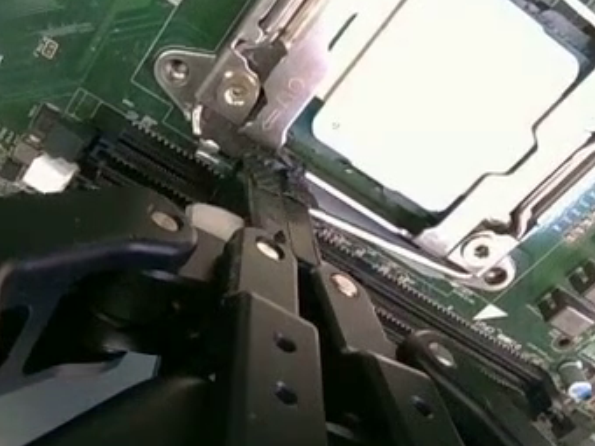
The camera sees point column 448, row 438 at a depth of 3.7 in.
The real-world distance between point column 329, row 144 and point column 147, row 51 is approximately 1.7 in.
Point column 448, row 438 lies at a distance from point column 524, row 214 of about 3.4 in.
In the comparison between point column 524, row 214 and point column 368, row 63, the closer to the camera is point column 368, row 63.
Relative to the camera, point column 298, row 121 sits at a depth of 6.0 in.
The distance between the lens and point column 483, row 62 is 5.6 in.
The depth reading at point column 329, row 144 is 5.9 in.
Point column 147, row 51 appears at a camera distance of 5.7 in.
